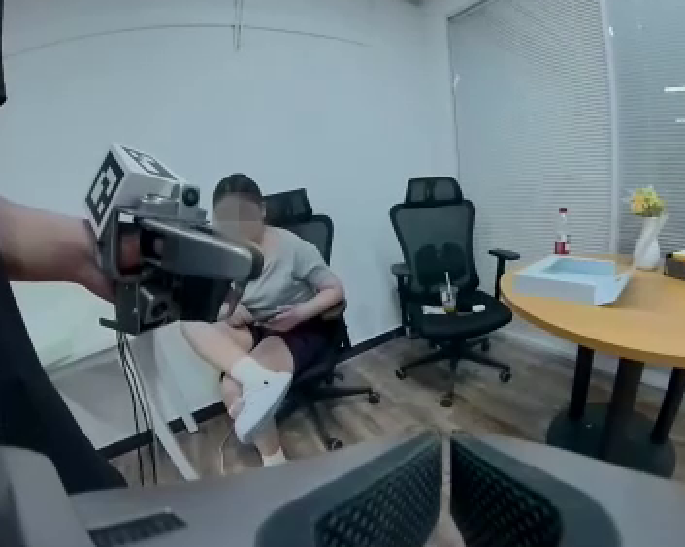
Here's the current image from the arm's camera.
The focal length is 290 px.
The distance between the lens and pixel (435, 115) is 1977 mm.
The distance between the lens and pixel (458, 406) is 1334 mm.
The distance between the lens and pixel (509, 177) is 1568 mm.
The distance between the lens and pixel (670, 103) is 646 mm.
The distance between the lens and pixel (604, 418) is 880 mm.
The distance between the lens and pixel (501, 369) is 1410 mm.
